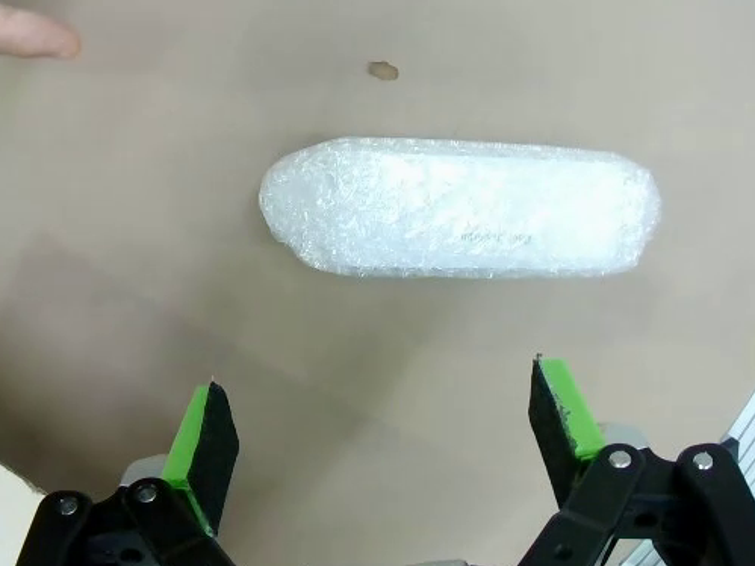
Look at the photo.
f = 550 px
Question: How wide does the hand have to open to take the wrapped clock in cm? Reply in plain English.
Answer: About 5.6 cm, judging by the image.

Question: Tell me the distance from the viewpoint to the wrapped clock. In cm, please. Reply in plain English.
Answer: 21.4 cm or so.

